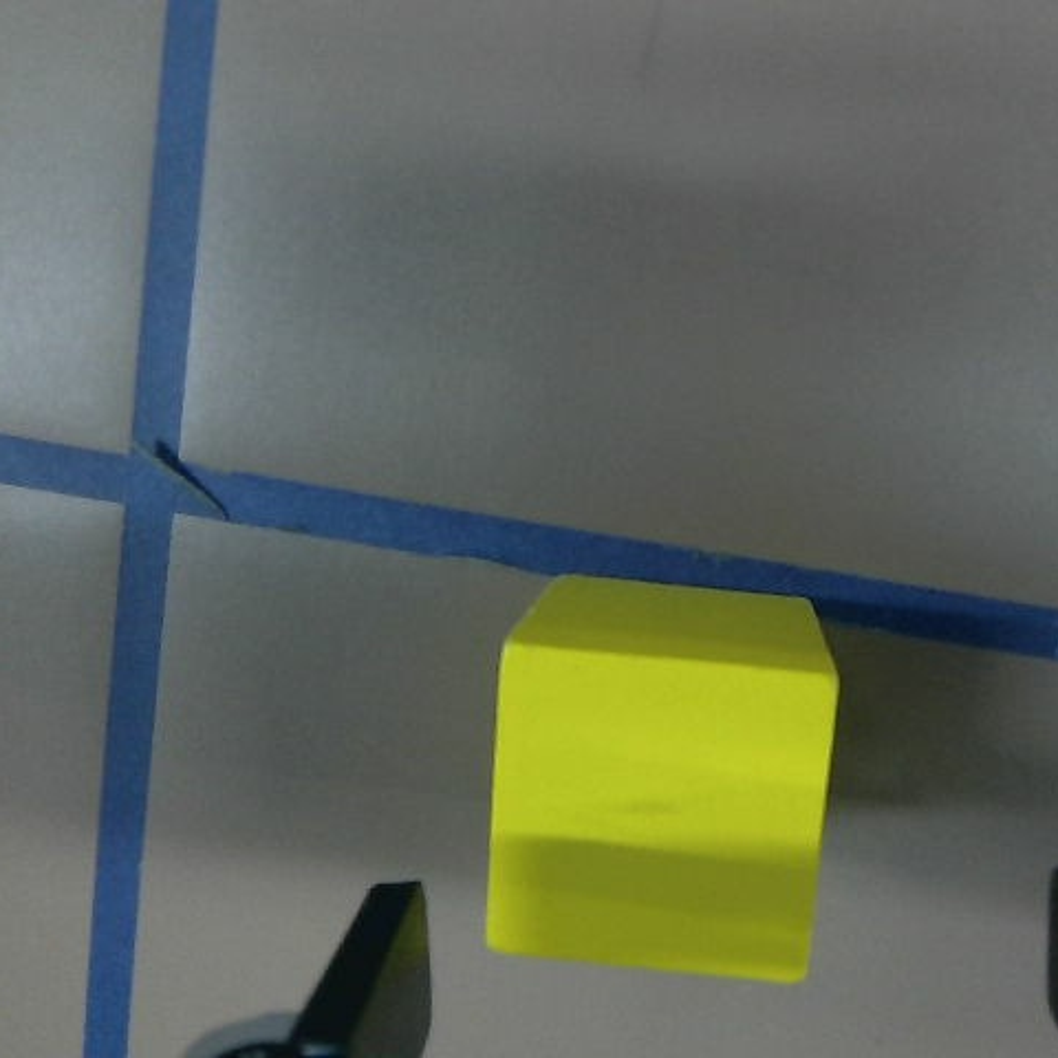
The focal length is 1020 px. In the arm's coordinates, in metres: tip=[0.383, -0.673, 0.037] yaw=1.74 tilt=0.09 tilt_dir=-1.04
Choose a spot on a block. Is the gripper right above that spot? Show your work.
Block: pixel (664, 770)
Where the gripper would land: (730, 898)
Gap right in the image ≈ -0.009 m
Gap up in the image ≈ 0.023 m
Image right, in the arm's axes = (cos(yaw), sin(yaw)) = (cos(1.74), sin(1.74)) = (-0.168, 0.986)
Image up, in the arm's axes = (-sin(yaw), cos(yaw)) = (-0.986, -0.168)
Move = gap right × image right + gap up × image up = -0.009 × (-0.168, 0.986) + 0.023 × (-0.986, -0.168) = (-0.021, -0.013) m
New position = tip + move = (0.383, -0.673) + (-0.021, -0.013) = (0.362, -0.686) m
Distance to move = √((-0.021)² + (-0.013)²) = 0.025 m
Lined up (within 0.02 m)? 0.025 ≥ 0.02, so no
